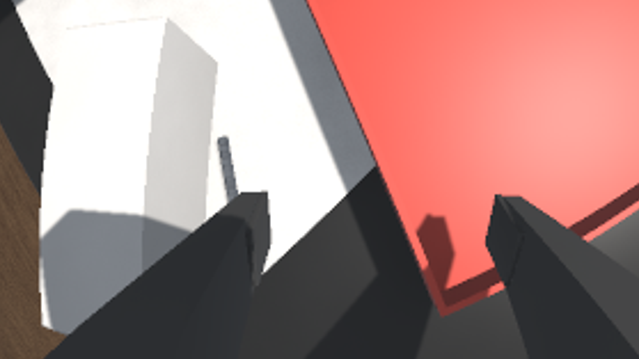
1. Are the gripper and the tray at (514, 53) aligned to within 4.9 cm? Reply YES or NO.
NO
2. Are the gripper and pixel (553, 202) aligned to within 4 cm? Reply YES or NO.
NO
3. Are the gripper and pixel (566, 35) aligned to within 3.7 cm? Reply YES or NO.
NO
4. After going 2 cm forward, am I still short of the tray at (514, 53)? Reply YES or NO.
YES
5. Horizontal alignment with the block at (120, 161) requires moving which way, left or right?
left
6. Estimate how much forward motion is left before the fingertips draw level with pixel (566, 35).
5.3 cm
